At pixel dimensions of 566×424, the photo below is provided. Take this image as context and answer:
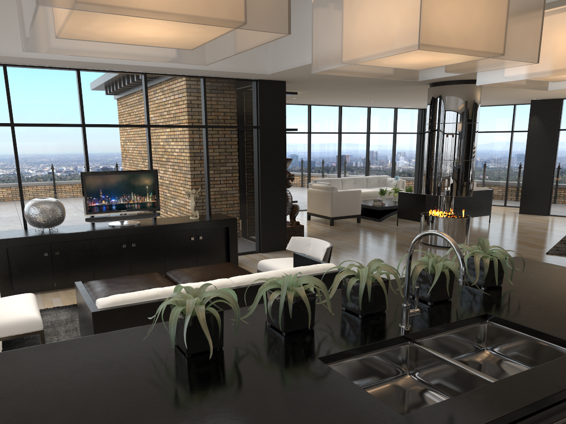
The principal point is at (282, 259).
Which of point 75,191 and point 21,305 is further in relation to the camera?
point 75,191

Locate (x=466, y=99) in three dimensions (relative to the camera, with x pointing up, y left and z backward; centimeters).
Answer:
(254, -291, -775)

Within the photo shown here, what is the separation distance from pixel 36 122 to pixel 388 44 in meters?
5.97

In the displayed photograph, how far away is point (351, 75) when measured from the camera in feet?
6.21

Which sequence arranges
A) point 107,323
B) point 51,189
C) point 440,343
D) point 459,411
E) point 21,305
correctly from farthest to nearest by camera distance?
1. point 51,189
2. point 21,305
3. point 107,323
4. point 440,343
5. point 459,411

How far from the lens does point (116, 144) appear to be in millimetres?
6734

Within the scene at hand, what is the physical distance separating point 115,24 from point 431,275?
5.29 ft

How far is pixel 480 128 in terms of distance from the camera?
13.7 meters

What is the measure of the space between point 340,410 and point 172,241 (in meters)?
5.62

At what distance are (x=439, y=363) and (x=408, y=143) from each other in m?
13.7

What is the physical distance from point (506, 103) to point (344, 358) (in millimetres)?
13063

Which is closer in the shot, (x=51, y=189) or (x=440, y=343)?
(x=440, y=343)

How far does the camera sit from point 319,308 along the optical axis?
2.19 meters

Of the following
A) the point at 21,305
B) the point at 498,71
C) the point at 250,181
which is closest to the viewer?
the point at 498,71

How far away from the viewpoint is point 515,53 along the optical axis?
155 cm

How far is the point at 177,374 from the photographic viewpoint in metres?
1.57

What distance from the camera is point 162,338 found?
1865mm

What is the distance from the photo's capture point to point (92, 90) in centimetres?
644

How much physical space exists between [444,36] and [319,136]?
1187 centimetres

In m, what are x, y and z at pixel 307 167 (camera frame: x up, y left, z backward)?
(2.43, -0.65, -12.97)

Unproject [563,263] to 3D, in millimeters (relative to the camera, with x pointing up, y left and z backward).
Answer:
(-74, -4189, -7287)

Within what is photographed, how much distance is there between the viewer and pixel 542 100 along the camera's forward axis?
11479 millimetres
